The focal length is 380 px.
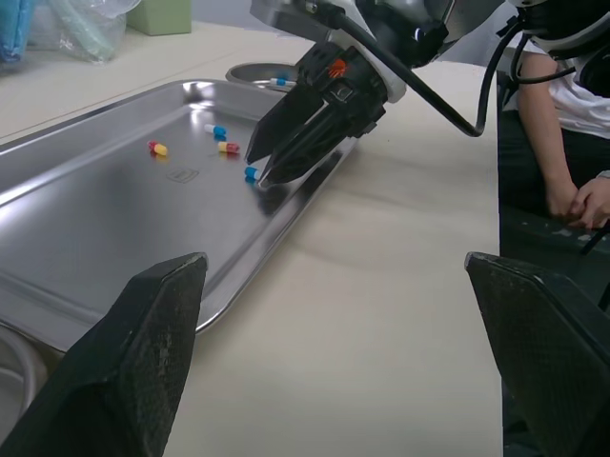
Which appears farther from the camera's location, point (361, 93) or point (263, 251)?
point (361, 93)

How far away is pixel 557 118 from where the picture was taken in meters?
0.90

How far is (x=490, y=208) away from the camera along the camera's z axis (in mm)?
265

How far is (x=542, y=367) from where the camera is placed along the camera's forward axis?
70mm

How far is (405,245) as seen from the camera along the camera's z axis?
0.22 metres

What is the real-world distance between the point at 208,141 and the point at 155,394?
0.28m

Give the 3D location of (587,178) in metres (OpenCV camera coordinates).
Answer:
(0.710, -0.124, 0.948)

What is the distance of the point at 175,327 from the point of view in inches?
3.02

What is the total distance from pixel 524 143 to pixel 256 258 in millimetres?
963

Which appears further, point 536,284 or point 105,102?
point 105,102

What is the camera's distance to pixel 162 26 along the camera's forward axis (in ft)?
2.08

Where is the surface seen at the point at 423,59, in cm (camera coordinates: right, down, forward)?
(7.5, -10.9, 24.2)

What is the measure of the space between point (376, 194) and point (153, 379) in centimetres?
21.4

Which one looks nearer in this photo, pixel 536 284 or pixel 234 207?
pixel 536 284

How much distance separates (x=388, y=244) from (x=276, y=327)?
89mm

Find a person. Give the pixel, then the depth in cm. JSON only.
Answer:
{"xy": [561, 123], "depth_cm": 93.0}

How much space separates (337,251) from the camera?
0.691 ft

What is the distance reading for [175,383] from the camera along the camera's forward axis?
2.97 inches
